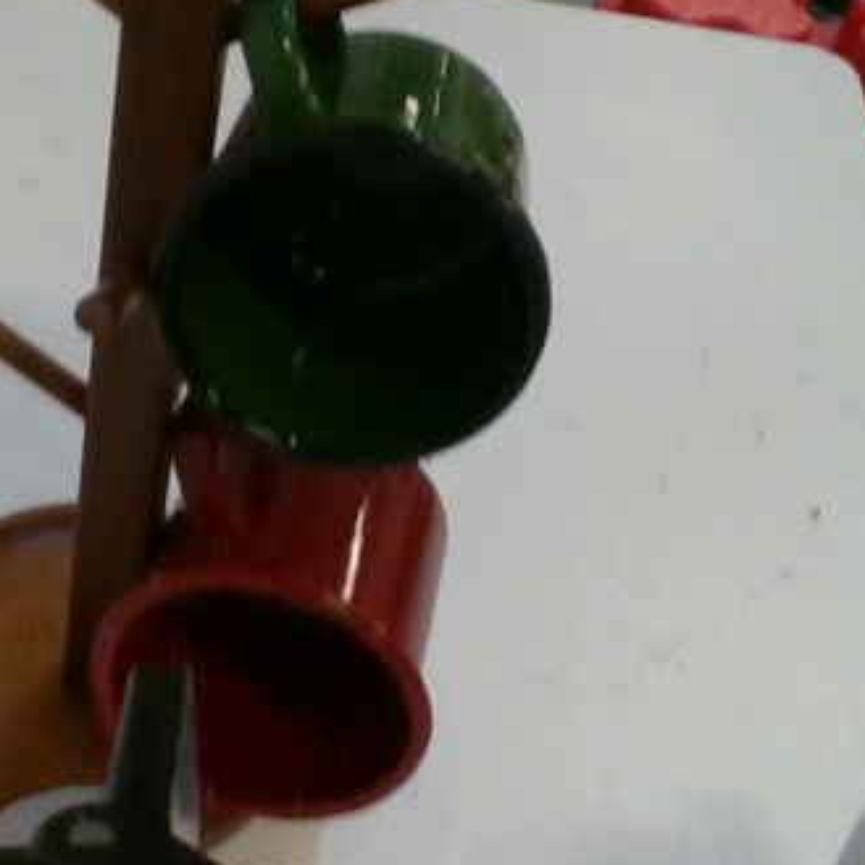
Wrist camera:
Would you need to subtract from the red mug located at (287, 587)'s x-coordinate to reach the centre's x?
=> No.
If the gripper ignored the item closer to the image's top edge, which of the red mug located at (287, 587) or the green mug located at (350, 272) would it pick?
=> The red mug.
